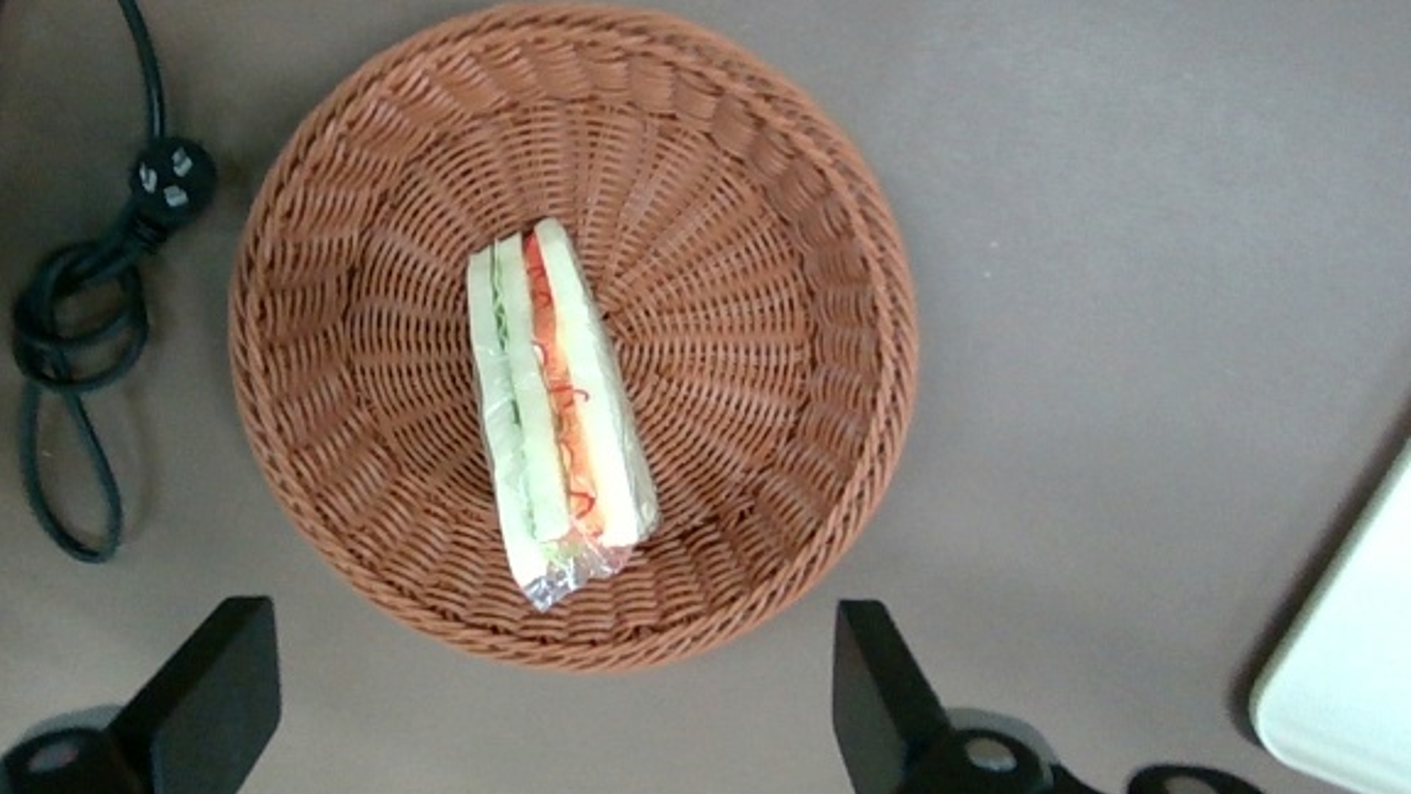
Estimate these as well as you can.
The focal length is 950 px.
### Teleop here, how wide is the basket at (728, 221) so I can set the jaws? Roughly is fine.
That'd be about 289 millimetres.

